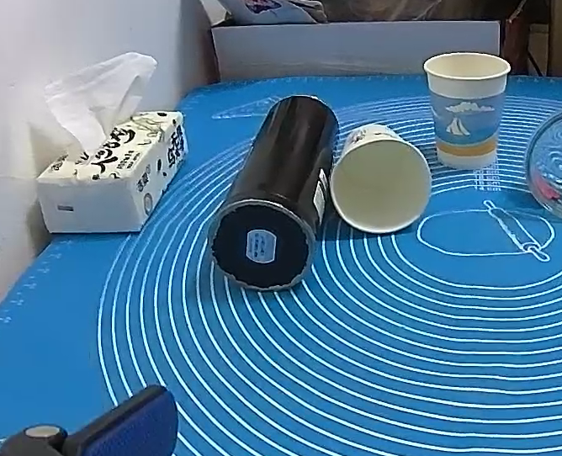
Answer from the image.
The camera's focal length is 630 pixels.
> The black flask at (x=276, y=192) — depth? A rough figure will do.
I'd say 39 centimeters.
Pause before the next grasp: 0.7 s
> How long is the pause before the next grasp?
The pause before the next grasp is 0.7 s.
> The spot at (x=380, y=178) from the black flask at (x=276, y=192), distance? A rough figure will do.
I'd say 8 centimeters.
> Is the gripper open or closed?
Only one jaw is in view, so it's not clear whether the gripper is open or closed.
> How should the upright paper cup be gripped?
Gently, so it isn't crushed.
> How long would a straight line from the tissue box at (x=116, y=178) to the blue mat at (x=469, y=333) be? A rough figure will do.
~28 centimeters
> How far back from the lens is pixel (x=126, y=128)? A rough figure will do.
Maybe 53 centimeters.
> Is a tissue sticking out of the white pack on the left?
Yes, it is.
